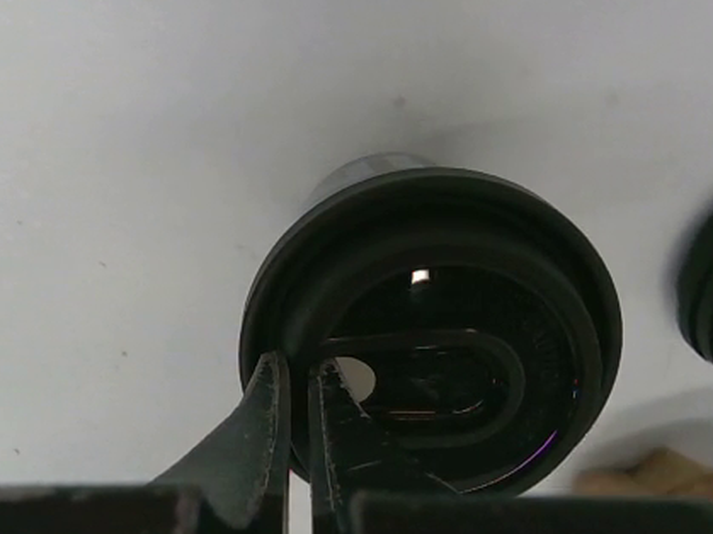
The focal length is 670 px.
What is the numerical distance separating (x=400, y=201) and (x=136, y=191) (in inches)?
4.96

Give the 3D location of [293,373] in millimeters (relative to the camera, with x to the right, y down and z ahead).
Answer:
(-12, 20, 126)

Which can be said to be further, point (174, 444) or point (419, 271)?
point (174, 444)

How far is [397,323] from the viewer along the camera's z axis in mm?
151

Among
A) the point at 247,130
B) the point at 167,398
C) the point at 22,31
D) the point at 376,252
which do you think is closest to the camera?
the point at 376,252

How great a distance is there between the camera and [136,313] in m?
0.25

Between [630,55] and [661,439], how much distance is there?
0.20 meters

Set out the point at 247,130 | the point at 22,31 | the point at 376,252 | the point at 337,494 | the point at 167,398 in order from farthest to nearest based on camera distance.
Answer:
the point at 167,398 → the point at 247,130 → the point at 22,31 → the point at 376,252 → the point at 337,494

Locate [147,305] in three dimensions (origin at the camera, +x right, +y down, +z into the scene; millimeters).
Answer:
(-82, 15, 254)

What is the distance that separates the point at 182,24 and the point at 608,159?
17.5cm

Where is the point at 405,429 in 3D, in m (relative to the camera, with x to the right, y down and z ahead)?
(0.012, 0.039, 0.159)

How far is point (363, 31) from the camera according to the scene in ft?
0.77

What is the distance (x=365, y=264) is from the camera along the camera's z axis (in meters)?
0.14

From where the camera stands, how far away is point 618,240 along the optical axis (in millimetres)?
298

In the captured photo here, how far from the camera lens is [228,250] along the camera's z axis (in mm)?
254

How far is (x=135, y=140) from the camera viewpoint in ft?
0.75

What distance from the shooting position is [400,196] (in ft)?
0.48

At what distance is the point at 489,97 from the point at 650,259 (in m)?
0.11

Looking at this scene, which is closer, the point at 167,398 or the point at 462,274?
the point at 462,274

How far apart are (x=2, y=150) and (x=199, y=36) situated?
3.05 inches

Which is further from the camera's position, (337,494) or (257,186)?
(257,186)

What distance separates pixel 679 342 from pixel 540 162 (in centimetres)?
13.0

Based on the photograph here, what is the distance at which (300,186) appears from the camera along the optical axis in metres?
0.25
